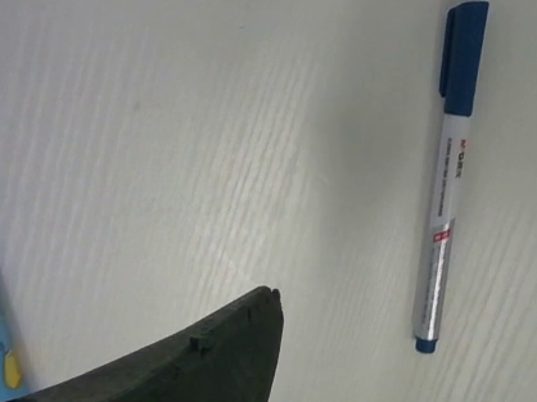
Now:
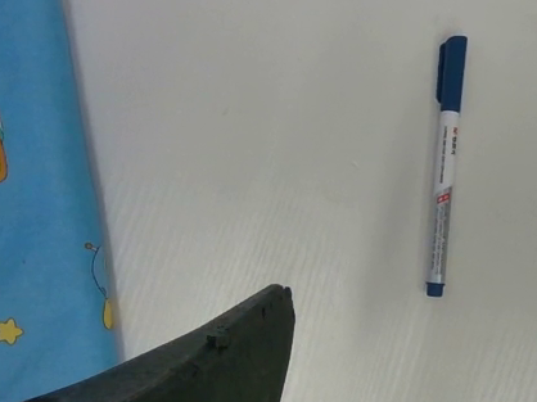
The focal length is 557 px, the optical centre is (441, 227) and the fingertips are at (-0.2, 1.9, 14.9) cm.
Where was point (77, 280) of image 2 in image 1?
out of view
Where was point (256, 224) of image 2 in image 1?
[194, 255]
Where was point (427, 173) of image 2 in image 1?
[422, 198]
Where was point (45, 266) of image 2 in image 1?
out of view
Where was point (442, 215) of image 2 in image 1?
[439, 257]
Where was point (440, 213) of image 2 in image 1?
[436, 255]
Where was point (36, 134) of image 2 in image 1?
out of view
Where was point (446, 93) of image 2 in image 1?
[452, 88]
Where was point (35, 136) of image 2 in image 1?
out of view
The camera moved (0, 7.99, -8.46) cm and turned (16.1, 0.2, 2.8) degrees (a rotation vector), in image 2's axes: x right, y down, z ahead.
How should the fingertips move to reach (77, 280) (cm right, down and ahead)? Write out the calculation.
Match in image 1: out of view, so can't triangulate
Depth by eye: about 26.9 cm
Right of the camera: about -17.8 cm
Down from the camera: about 2.6 cm
From the fingertips = (right, down, depth) - fingertips = (-17.8, 2.6, 26.9) - (-0.2, 1.9, 14.9) = (-17.6, 0.7, 12.0) cm
Between the fingers? no
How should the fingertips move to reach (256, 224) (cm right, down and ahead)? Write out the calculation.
Match in image 1: (194, 255)
Lens distortion: small
Without the rotation = (194, 255) rotated by (-16.1, -0.2, -2.8) degrees = (183, 432)
Parallax in y = 432 - 224 = 208 px
Pixels from centre = 432 - 227 = 205 px
Depth = (focal length * move down - pixels from centre * move ahead) / parallax = (557 * 7.99 - 205 * (-8.46)) / 208 = (4450.43 - (-1734.3)) / 208 = 6184.73 / 208 = 29.7 cm
Right of the camera = (x - centre x) * depth / focal length = (256 - 441) * 29.7 / 557 = -9.9 cm
Down from the camera = (y - centre y) * depth / focal length = (224 - 227) * 29.7 / 557 = -0.2 cm
From the fingertips = (right, down, depth) - fingertips = (-9.9, -0.2, 29.7) - (-0.2, 1.9, 14.9) = (-9.7, -2.1, 14.8) cm
Between the fingers? no
